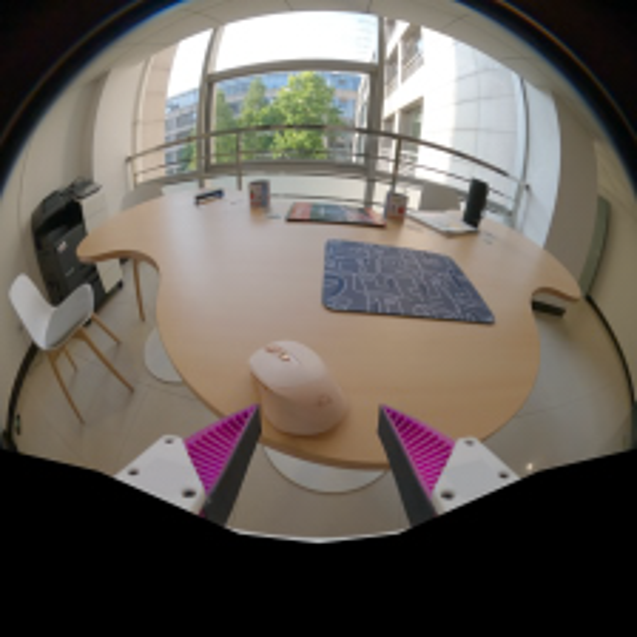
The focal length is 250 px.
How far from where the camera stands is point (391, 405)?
0.235 meters

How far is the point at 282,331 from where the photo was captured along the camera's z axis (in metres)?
0.309

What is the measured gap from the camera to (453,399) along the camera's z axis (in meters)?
0.238

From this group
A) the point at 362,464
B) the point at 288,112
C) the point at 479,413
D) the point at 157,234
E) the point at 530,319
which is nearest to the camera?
the point at 362,464

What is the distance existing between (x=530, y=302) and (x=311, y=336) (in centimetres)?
52.0

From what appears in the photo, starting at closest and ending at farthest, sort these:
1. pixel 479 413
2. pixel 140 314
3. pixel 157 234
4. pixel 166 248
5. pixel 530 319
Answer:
1. pixel 479 413
2. pixel 530 319
3. pixel 166 248
4. pixel 157 234
5. pixel 140 314

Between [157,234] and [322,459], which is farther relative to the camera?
[157,234]

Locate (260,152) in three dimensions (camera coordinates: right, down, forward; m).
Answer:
(-0.505, -1.422, 1.748)

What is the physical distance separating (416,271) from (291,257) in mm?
244

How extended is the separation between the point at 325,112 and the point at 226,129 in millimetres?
882

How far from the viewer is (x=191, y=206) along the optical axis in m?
0.809

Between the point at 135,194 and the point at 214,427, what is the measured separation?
1.939 metres

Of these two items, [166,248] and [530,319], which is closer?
[530,319]

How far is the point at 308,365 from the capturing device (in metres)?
0.221

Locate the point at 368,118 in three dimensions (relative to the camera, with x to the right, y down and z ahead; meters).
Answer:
(0.402, -1.627, 1.498)

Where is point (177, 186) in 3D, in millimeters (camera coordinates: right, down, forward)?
(-1442, -1342, 1967)

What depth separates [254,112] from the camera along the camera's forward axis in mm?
1516

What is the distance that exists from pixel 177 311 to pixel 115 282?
213.7cm

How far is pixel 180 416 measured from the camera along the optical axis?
95.1 centimetres

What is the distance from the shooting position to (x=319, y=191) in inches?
76.85

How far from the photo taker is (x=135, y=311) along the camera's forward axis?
1491 mm

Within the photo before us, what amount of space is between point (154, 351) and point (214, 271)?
1.163 meters

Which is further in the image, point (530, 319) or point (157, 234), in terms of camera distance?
point (157, 234)
